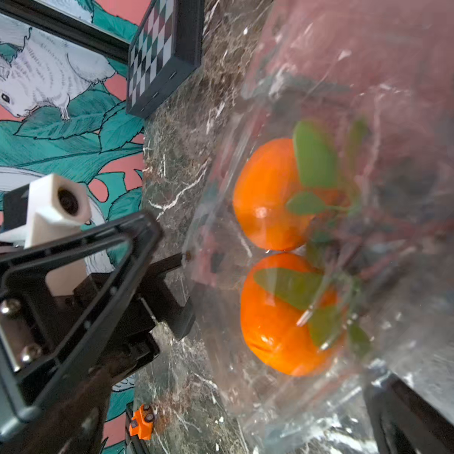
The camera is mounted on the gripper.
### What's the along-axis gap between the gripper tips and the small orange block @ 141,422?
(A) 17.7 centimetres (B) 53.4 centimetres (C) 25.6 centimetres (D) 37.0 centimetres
(A)

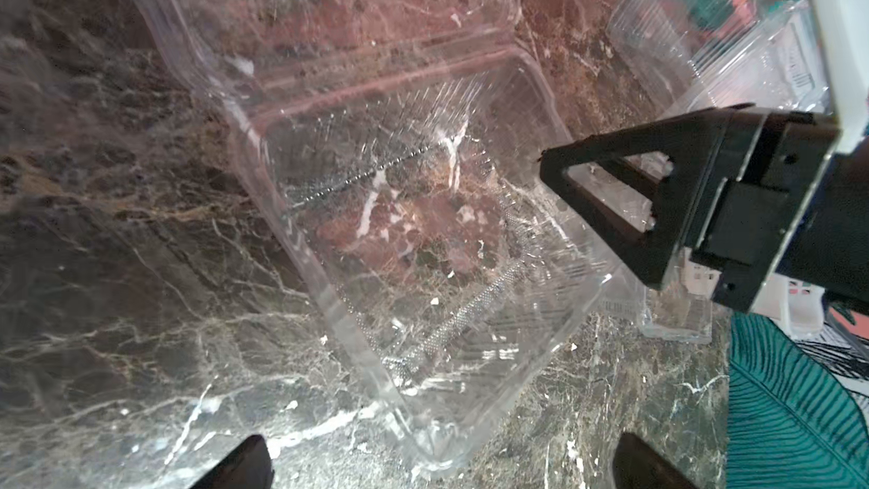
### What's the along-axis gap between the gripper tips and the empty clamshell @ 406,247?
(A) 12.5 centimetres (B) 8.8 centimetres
(A)

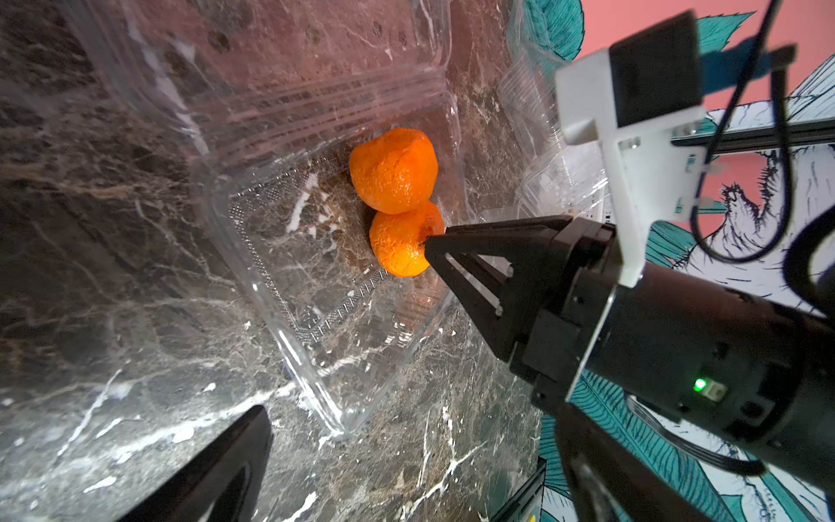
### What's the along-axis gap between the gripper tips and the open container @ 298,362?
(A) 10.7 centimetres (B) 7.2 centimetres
(B)

